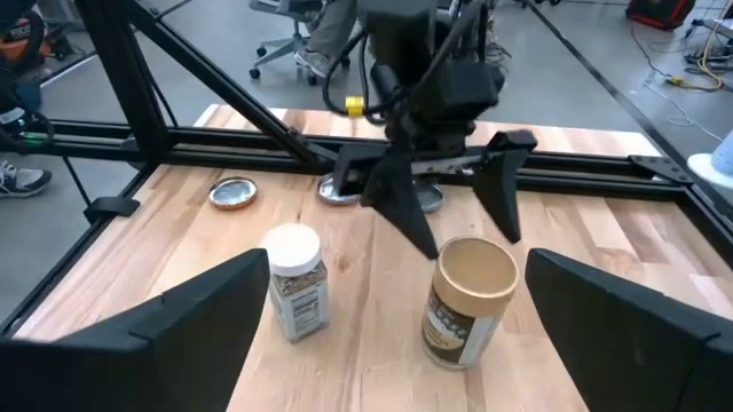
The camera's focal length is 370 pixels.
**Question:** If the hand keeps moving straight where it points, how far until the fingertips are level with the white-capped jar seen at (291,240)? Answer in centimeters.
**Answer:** 16.4 cm

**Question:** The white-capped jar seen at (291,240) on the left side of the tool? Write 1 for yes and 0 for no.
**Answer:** 1

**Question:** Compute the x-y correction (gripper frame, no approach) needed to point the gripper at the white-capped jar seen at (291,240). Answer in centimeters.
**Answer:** left 6.7 cm and down 7.2 cm

